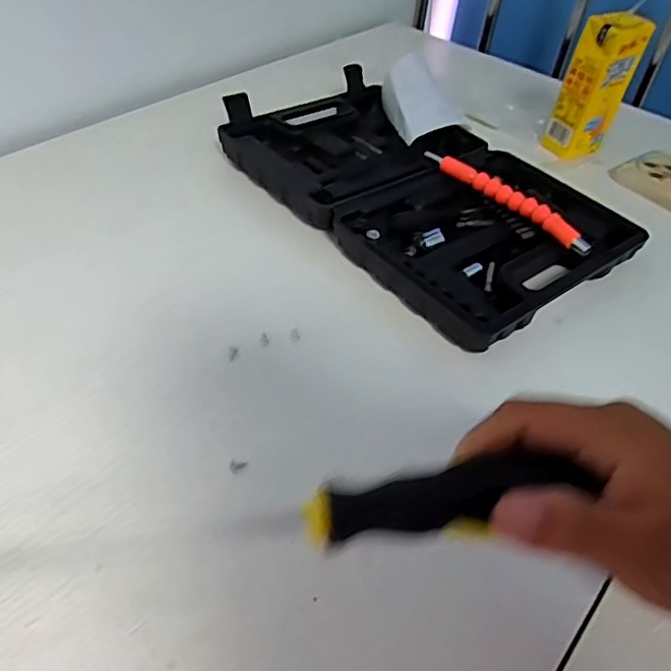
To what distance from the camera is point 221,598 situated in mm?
299

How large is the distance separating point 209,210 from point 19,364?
233 millimetres

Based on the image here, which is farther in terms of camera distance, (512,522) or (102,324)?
(102,324)

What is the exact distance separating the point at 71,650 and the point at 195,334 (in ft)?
0.66

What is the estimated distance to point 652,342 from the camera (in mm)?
746

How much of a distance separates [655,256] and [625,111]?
12.15 inches

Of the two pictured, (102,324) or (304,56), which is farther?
(304,56)

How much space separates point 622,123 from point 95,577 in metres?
0.90

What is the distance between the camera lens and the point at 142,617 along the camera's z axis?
290 mm

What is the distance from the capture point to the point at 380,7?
0.99m

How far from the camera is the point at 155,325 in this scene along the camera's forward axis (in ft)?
1.38

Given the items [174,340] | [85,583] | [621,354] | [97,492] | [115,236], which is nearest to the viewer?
[85,583]

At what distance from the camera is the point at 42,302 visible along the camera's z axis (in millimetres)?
436

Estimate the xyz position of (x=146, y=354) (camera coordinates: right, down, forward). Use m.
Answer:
(-0.125, 0.012, 0.404)

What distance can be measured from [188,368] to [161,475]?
0.08 meters

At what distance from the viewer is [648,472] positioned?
8.10 inches

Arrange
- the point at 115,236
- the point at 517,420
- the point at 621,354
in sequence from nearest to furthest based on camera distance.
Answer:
the point at 517,420 → the point at 115,236 → the point at 621,354

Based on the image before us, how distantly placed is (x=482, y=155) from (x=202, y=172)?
10.67 inches

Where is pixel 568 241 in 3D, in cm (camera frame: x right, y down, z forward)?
(18.1, -7.3, 47.6)

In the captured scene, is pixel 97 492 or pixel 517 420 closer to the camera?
pixel 517 420

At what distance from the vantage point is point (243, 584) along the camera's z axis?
0.30 m

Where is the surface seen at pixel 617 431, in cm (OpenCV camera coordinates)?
(9.9, 3.4, 21.4)

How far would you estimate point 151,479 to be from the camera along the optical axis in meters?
0.34
